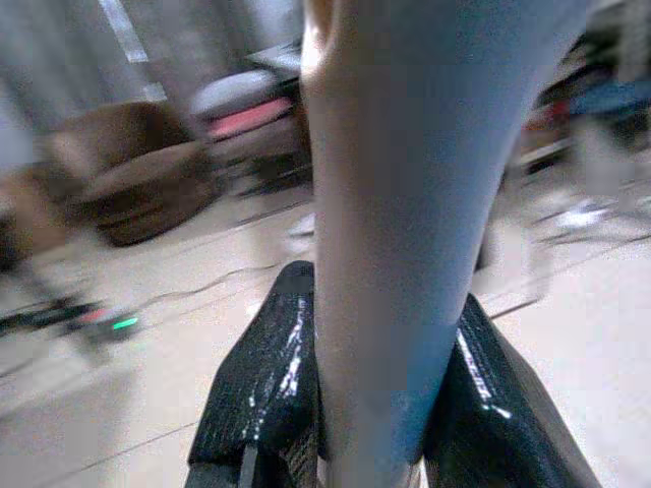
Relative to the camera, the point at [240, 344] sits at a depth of 3 inches.
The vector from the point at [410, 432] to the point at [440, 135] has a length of 2 inches.
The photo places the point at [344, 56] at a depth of 2 inches.
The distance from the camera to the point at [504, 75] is 2 inches.
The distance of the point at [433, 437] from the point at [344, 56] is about 2 inches.
